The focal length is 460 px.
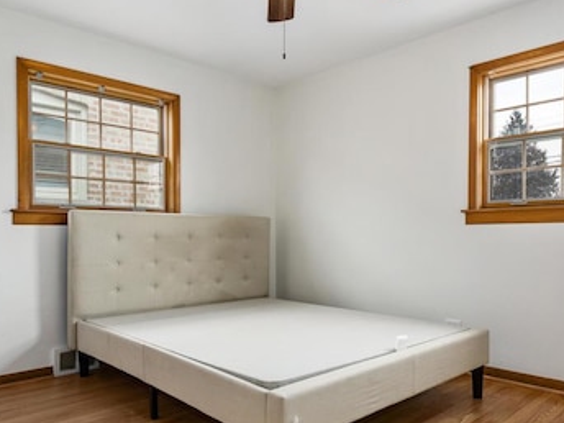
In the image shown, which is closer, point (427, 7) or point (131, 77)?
point (427, 7)

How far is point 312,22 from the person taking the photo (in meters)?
3.36

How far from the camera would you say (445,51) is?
341 cm

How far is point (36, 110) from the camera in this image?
355 centimetres

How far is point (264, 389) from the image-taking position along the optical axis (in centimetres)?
178

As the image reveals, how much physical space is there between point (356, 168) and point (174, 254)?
1708 millimetres

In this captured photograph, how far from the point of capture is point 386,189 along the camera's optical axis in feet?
12.4

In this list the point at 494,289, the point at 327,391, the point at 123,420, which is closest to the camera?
the point at 327,391

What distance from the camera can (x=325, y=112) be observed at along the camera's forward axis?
435cm

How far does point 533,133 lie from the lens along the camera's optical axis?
2.94 meters

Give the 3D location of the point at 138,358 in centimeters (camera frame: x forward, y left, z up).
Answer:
(256, 77, -81)

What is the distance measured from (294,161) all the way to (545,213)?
2488mm

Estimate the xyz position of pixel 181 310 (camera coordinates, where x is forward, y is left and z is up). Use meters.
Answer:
(3.59, 0.76, -0.78)

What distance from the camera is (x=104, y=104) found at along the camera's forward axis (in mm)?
3844

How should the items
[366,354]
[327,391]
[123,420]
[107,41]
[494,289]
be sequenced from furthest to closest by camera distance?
[107,41]
[494,289]
[123,420]
[366,354]
[327,391]

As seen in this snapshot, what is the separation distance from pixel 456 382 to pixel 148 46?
11.6ft

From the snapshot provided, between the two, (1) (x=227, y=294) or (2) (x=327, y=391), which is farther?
(1) (x=227, y=294)

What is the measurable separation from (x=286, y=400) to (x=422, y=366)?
0.91m

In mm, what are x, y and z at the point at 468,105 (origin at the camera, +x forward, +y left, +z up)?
(3253, -1366, 762)

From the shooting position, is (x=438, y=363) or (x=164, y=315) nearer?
(x=438, y=363)

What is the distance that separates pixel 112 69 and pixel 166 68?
460 millimetres

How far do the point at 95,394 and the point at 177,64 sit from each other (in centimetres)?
272

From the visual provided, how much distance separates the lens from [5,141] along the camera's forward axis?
3.36 metres
